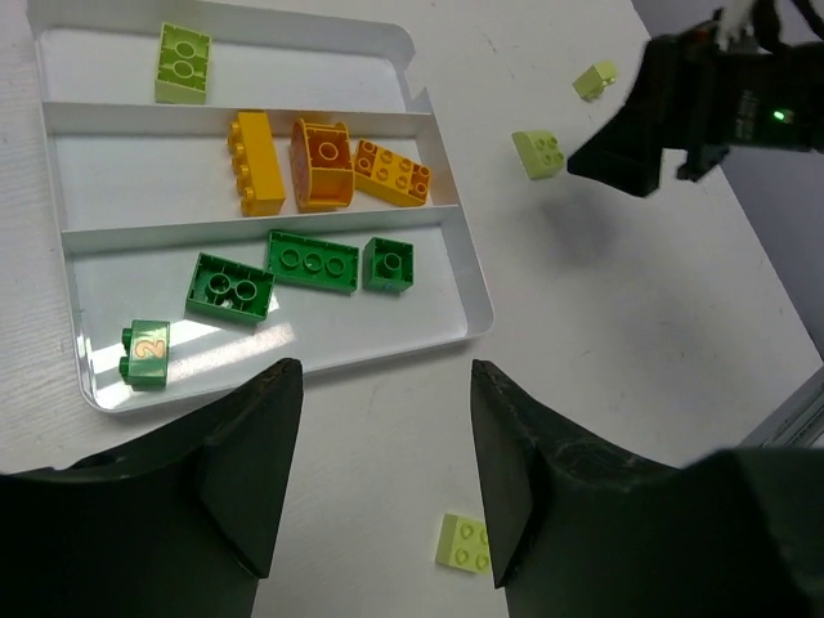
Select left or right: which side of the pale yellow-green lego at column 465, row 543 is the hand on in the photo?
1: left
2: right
1: left
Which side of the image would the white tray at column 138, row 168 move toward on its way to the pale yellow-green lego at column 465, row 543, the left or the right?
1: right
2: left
1: right
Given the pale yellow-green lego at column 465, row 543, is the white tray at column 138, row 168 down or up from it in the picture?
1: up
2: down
1: up
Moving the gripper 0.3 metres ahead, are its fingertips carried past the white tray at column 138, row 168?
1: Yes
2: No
1: Yes
